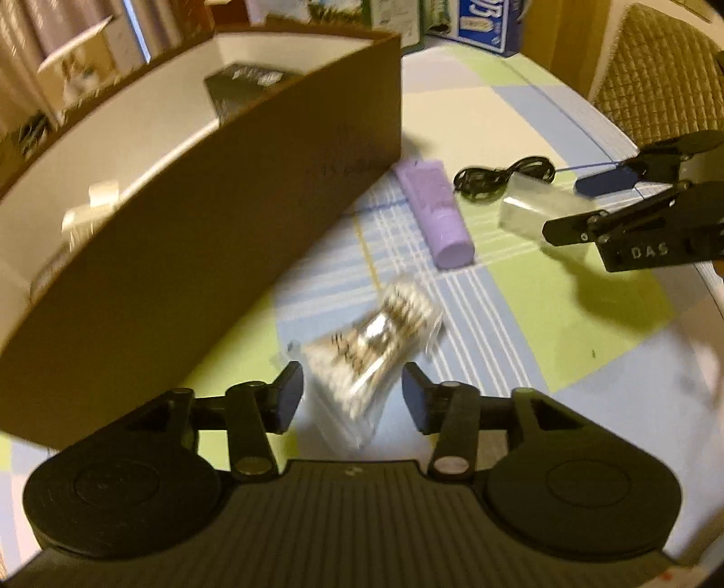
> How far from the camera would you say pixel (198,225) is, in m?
It's 0.148 metres away.
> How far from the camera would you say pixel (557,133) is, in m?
It's 0.298 metres away.
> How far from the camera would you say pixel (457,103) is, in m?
It's 0.335 metres away.
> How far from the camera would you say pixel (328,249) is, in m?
It's 0.241 metres away.
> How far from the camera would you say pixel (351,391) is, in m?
It's 0.145 metres away.
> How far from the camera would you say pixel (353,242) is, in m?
It's 0.243 metres away.
